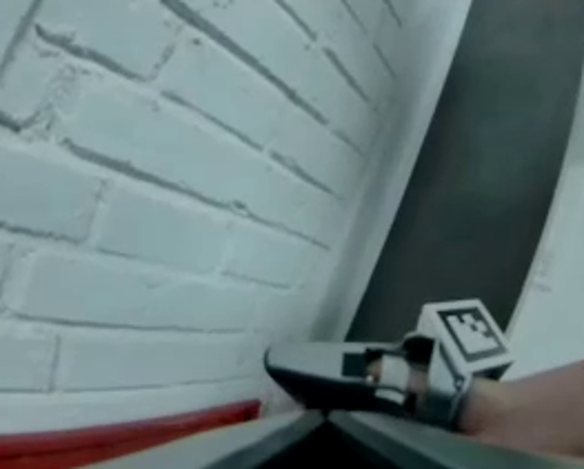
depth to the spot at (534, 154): 402 mm.
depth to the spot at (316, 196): 378 mm.
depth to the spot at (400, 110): 450 mm.
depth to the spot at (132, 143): 233 mm.
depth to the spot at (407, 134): 474 mm.
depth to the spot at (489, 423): 186 mm.
